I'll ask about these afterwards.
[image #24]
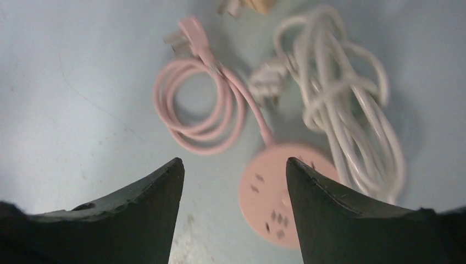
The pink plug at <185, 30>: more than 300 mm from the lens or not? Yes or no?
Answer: no
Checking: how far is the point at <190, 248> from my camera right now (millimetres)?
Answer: 297
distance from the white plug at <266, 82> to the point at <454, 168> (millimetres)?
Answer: 181
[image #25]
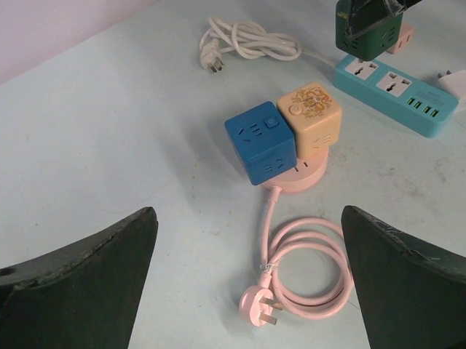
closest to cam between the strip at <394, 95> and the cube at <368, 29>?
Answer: cube
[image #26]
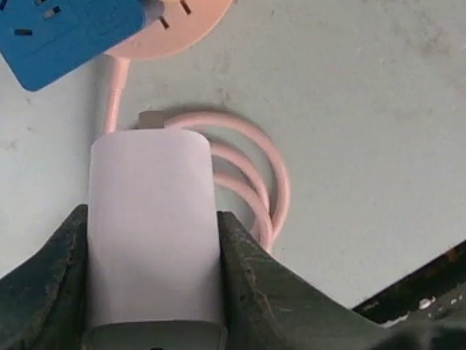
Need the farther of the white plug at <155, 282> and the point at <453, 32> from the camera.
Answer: point at <453, 32>
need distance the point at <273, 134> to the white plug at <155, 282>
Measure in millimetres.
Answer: 220
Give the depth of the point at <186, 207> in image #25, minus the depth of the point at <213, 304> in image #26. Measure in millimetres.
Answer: 293
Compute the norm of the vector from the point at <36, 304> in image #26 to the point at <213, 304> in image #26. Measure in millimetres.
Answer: 39
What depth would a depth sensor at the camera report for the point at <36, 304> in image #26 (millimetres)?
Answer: 83
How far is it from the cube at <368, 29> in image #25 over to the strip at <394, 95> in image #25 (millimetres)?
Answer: 110
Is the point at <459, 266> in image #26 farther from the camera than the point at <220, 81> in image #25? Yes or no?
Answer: no
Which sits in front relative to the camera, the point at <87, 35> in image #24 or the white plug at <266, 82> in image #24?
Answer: white plug at <266, 82> in image #24
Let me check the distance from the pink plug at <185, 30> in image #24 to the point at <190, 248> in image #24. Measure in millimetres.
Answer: 255
